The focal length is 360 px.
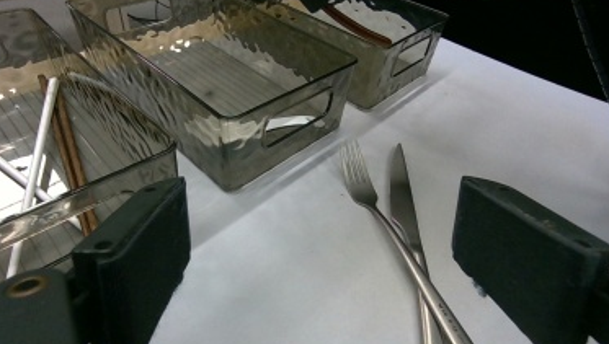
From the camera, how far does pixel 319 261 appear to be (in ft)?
0.84

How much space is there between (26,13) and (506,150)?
49.2 centimetres

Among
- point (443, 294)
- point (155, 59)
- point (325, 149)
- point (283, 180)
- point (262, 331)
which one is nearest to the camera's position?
point (262, 331)

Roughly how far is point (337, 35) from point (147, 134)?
22.7cm

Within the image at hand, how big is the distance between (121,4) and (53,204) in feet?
0.99

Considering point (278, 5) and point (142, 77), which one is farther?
point (278, 5)

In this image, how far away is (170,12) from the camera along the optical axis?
1.420 feet

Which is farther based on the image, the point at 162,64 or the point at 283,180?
the point at 162,64

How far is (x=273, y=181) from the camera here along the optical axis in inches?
12.07

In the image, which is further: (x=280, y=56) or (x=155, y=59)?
(x=155, y=59)

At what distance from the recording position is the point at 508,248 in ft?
0.25

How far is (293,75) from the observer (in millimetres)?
389

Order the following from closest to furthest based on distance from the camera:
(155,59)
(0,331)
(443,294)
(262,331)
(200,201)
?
(0,331) → (262,331) → (443,294) → (200,201) → (155,59)

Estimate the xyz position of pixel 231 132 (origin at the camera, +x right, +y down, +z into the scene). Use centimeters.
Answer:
(-5.2, -2.8, 24.8)

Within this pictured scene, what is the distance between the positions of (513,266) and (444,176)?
27.7cm

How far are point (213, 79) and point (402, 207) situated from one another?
256mm

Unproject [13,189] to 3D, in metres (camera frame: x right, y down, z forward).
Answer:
(-0.223, 0.014, 0.263)

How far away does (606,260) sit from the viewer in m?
0.06

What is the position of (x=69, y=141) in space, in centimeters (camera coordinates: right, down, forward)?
(-20.5, -2.7, 30.0)

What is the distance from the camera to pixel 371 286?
0.815ft

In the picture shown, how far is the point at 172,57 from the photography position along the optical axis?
1.415ft

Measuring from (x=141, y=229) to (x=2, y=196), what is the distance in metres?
0.27

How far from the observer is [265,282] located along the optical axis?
0.789 ft
